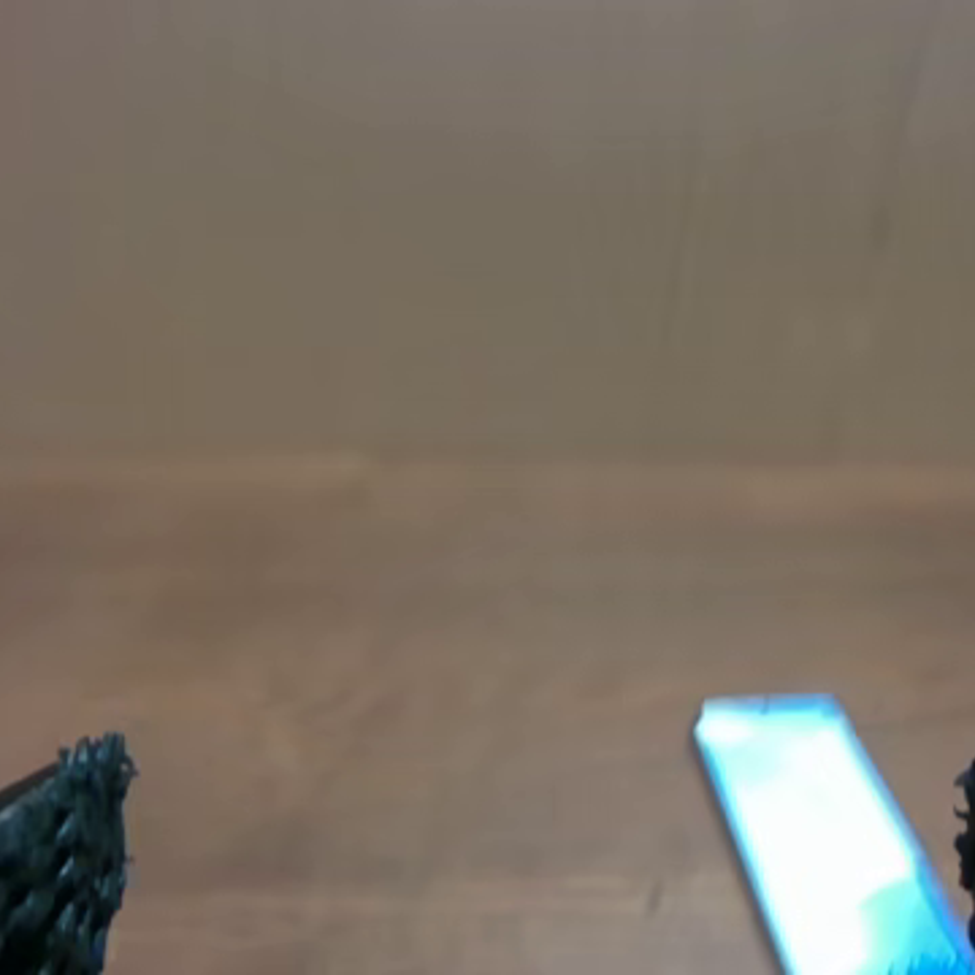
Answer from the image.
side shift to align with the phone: 0.122 m to the right
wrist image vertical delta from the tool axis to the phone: 0.239 m down
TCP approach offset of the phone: 0.189 m
